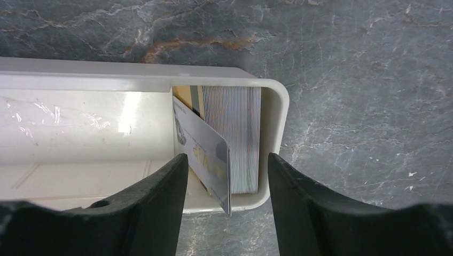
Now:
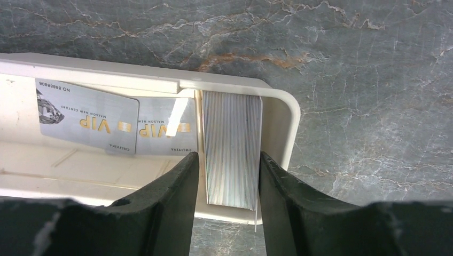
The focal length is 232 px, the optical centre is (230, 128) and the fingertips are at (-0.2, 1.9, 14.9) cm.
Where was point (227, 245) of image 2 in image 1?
[201, 232]
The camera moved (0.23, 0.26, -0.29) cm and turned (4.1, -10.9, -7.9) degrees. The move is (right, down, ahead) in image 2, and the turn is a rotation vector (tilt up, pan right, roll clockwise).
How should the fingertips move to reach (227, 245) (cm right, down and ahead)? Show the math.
Same point in image 1: (201, 232)
Lens distortion: small
Corrected for the turn = (201, 232) rotated by (-4.1, 10.9, 7.9) degrees = (229, 249)
Disparity in y = 249 − 245 = 4 px, too small to triangulate
Estimated depth ≈ 25.7 cm
Right of the camera = (x − centre x) × depth / focal length = (227 − 230) × 25.7 / 232 = -0.3 cm
Down from the camera = (y − centre y) × depth / focal length = (245 − 128) × 25.7 / 232 = 13.0 cm
From the fingertips = (right, down, depth) − fingertips = (-0.3, 13.0, 25.7) − (-0.2, 1.9, 14.9) = (-0.1, 11.1, 10.8) cm
Between the fingers? no
